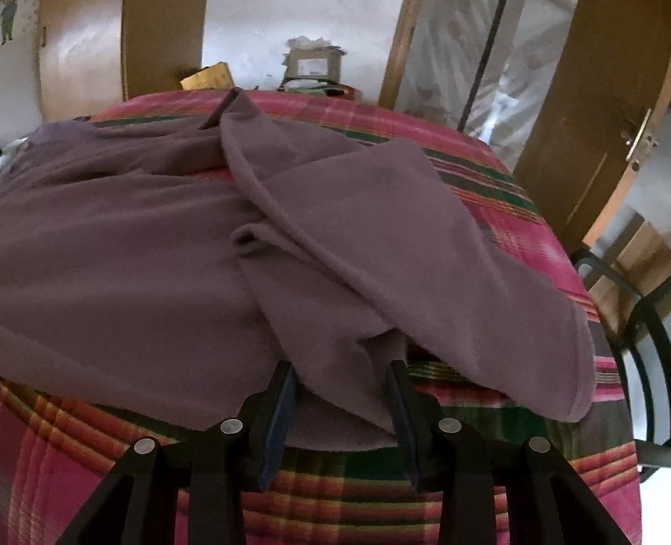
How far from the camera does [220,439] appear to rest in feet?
0.221

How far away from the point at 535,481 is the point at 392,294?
9.5cm

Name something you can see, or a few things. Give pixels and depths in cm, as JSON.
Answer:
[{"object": "pink plaid bed", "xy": [346, 506], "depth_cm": 8.9}]

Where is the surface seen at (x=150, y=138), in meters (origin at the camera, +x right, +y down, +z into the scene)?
(-0.219, -0.162, 0.279)

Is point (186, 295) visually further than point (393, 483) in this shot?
Yes

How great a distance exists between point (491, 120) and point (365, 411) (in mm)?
1770

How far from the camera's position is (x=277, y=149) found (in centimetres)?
22.0

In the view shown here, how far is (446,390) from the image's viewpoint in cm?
13.2

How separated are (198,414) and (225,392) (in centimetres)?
1.6

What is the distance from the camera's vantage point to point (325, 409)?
11.0 centimetres

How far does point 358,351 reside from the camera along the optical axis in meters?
0.117

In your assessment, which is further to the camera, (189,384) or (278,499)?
(189,384)

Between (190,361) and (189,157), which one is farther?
(189,157)

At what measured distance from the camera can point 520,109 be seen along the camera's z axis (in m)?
1.249

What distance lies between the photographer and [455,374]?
0.456 feet

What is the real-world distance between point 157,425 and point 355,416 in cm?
8.5

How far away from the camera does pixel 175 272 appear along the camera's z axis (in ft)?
0.480

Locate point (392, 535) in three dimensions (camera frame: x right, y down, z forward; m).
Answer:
(0.022, 0.101, 0.081)
